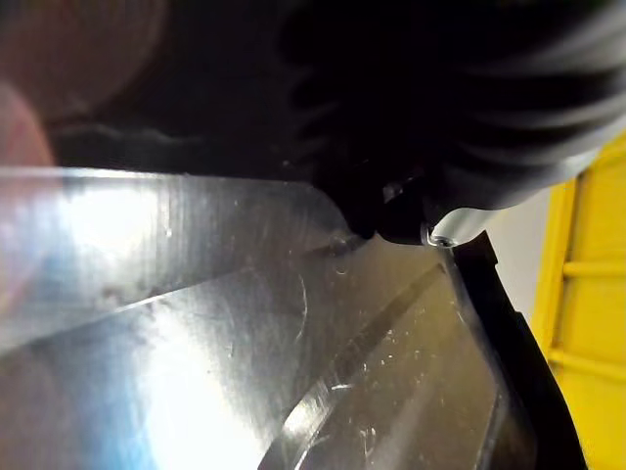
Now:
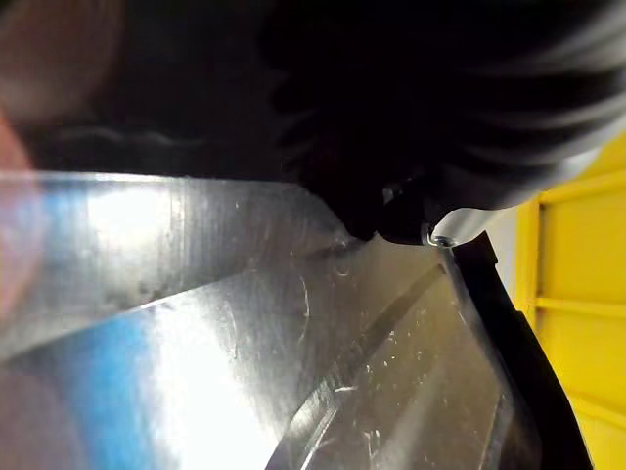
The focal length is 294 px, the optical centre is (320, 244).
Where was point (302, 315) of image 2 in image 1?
moved
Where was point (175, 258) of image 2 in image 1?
moved
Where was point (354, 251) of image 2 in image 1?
moved
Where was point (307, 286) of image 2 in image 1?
moved
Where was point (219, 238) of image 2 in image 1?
moved
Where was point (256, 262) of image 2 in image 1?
moved
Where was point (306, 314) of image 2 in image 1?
moved
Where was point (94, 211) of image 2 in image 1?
moved
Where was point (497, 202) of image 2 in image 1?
on the gripper
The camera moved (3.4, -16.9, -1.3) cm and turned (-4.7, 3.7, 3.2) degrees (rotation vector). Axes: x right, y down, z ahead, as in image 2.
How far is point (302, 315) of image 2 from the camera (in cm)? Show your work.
Match in image 1: it moved, so can't triangulate
Depth ~ 7.9 cm
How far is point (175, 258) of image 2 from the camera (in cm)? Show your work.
Match in image 1: it moved, so can't triangulate
Depth ~ 5.9 cm
